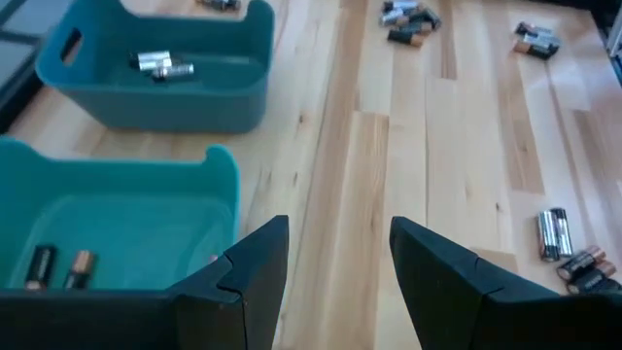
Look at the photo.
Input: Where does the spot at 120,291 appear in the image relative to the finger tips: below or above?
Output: The spot at 120,291 appears below the finger tips in the image.
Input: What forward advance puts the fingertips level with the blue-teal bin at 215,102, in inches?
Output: That'd be 7.6 in.
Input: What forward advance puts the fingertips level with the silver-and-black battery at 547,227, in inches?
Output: That'd be 7.0 in.
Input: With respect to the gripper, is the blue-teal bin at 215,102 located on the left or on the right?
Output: Left.
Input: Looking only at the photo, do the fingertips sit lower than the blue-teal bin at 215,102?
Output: Yes.
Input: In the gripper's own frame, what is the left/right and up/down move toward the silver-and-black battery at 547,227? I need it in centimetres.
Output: Move 22.1 cm to the right and 9.6 cm down.
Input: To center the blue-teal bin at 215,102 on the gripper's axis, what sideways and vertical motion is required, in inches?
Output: Aligning the claw with the blue-teal bin at 215,102 in the end effector's frame takes 4.0 in to the left and 0.9 in up.
